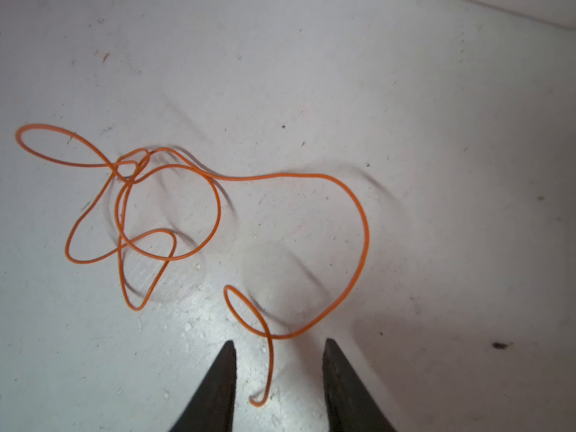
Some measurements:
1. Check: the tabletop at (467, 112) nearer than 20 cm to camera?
Yes.
